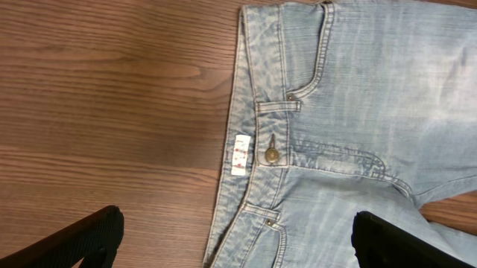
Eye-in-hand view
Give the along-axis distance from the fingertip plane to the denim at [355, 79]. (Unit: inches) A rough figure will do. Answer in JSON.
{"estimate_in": 9}

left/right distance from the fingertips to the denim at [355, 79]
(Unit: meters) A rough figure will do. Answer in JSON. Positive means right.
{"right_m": 0.14}

